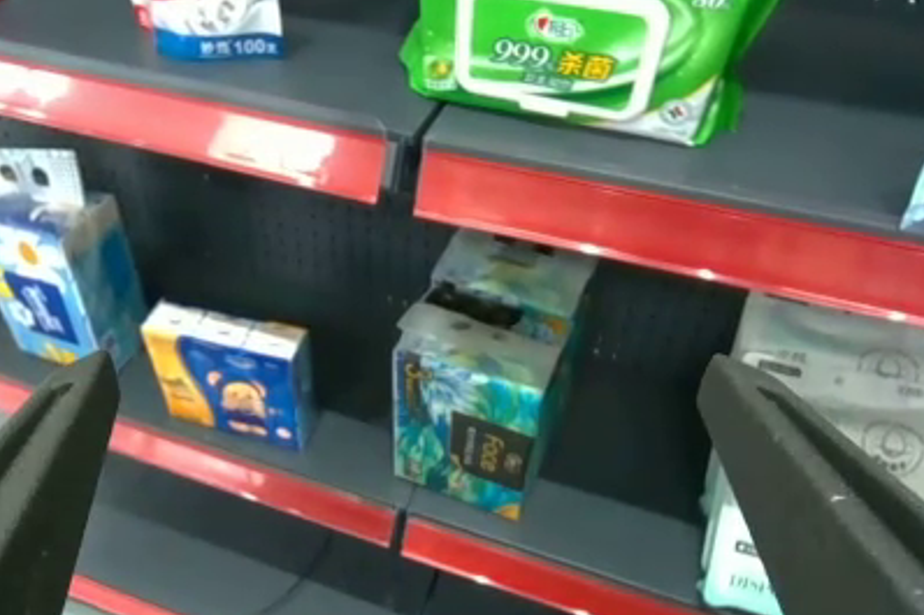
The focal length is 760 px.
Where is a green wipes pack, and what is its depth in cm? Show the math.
Pixel: (579, 49)
Endpoints: (402, 63), (737, 63)
Apparent size = 737 - 402 = 335 px
Real size: about 19.7 cm
Depth = focal length * real size / apparent size = 760 * 19.7 / 335 = 44.7 cm
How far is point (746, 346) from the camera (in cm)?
70.1
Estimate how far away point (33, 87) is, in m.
0.531
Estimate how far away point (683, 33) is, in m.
0.397
